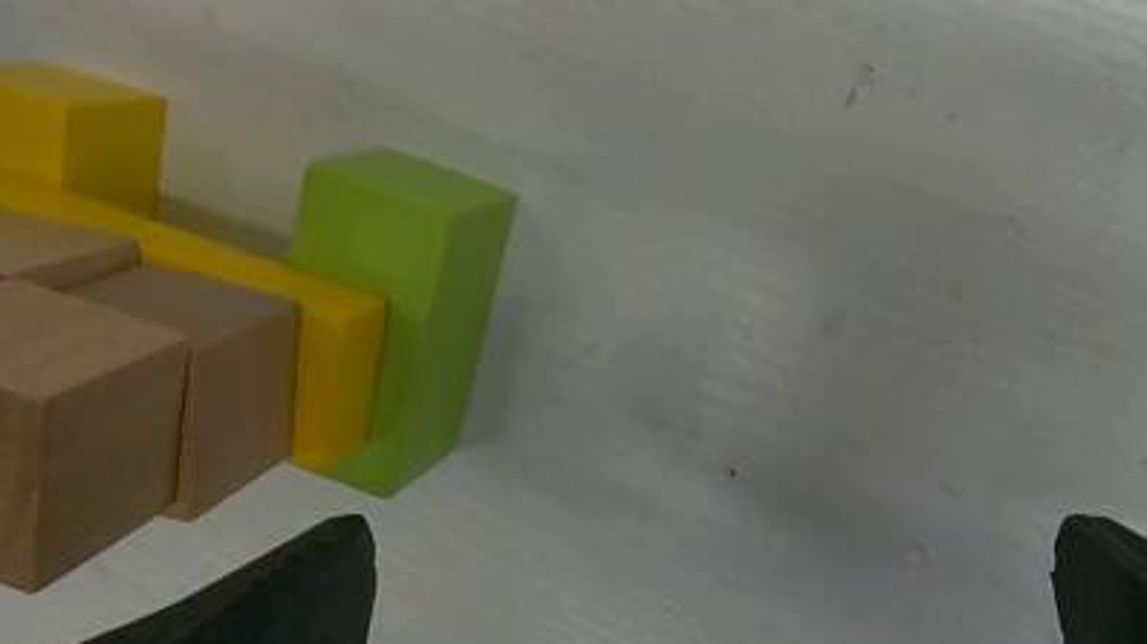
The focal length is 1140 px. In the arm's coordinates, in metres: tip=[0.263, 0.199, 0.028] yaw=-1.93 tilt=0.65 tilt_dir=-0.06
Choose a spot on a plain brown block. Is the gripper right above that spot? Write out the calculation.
Plain brown block: at (10, 408)
Spot straight below the gripper: (778, 424)
Offset right in the picture ~ -0.066 m
Offset up in the picture ~ 0.023 m
Picture right, in the arm's axes = (cos(yaw), sin(yaw)) = (cos(-1.93), sin(-1.93)) = (-0.352, -0.936)
Picture up, in the arm's axes = (-sin(yaw), cos(yaw)) = (0.936, -0.352)
Move = offset right * picture right + offset up * picture up = -0.066 * (-0.352, -0.936) + 0.023 * (0.936, -0.352) = (0.045, 0.054) m
Target = tip + move = (0.263, 0.199) + (0.045, 0.054) = (0.308, 0.253) m
Length of the move = sqrt(0.045**2 + 0.054**2) = 0.070 m
Lined up (within 0.02 m)? 0.070 >= 0.02, so no
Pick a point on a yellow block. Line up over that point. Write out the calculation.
Yellow block: at (82, 134)
Spot straight below the gripper: (778, 424)
Offset right in the picture ~ -0.108 m
Offset up in the picture ~ 0.047 m
Picture right, in the arm's axes = (cos(yaw), sin(yaw)) = (cos(-1.93), sin(-1.93)) = (-0.352, -0.936)
Picture up, in the arm's axes = (-sin(yaw), cos(yaw)) = (0.936, -0.352)
Move = offset right * picture right + offset up * picture up = -0.108 * (-0.352, -0.936) + 0.047 * (0.936, -0.352) = (0.082, 0.085) m
Target = tip + move = (0.263, 0.199) + (0.082, 0.085) = (0.345, 0.284) m
Length of the move = sqrt(0.082**2 + 0.085**2) = 0.118 m
Lined up before moving (within 0.02 m)? 0.118 >= 0.02, so no
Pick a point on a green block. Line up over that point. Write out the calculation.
Green block: at (408, 232)
Spot straight below the gripper: (778, 424)
Offset right in the picture ~ -0.051 m
Offset up in the picture ~ 0.034 m
Picture right, in the arm's axes = (cos(yaw), sin(yaw)) = (cos(-1.93), sin(-1.93)) = (-0.352, -0.936)
Picture up, in the arm's axes = (-sin(yaw), cos(yaw)) = (0.936, -0.352)
Move = offset right * picture right + offset up * picture up = -0.051 * (-0.352, -0.936) + 0.034 * (0.936, -0.352) = (0.050, 0.036) m
Target = tip + move = (0.263, 0.199) + (0.050, 0.036) = (0.313, 0.235) m
Length of the move = sqrt(0.050**2 + 0.036**2) = 0.062 m
Lined up before moving (within 0.02 m)? 0.062 >= 0.02, so no
